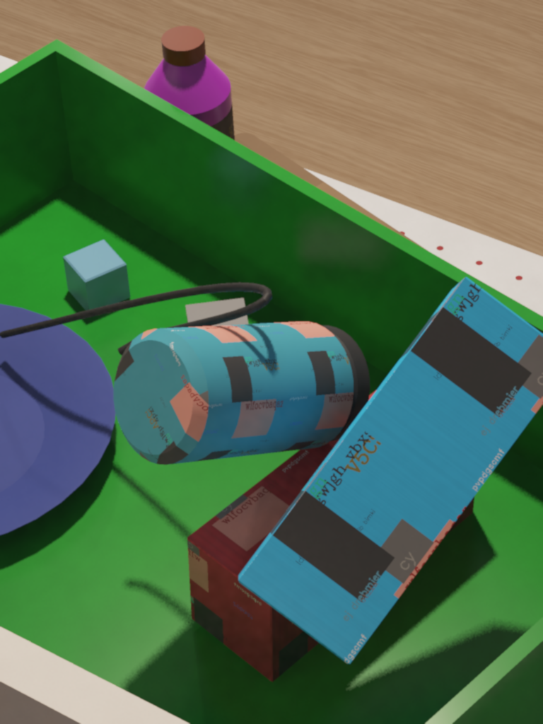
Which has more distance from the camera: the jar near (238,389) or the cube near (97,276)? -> the cube
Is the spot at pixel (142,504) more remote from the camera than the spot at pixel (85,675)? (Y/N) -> Y
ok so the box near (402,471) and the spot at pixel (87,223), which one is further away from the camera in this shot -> the spot at pixel (87,223)
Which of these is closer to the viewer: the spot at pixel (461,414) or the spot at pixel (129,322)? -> the spot at pixel (461,414)
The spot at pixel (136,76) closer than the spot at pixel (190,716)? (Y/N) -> N
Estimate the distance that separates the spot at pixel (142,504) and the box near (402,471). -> approximately 0.9 feet
